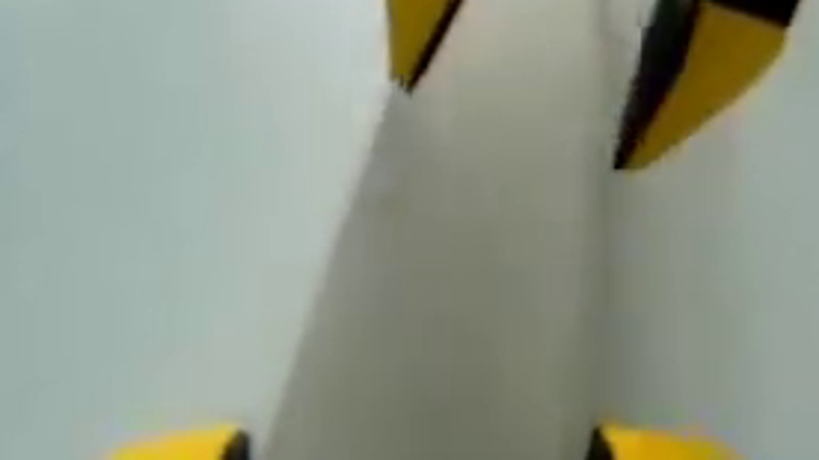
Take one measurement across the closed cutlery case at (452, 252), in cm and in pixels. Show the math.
Actual span ≈ 5.2 cm
Endpoints: (338, 232), (596, 277)
Apparent span = √((596 − 338)² + (277 − 232)²) = 262 px
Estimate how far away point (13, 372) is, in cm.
11.7
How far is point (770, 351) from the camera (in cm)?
14.6
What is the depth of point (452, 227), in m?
0.12
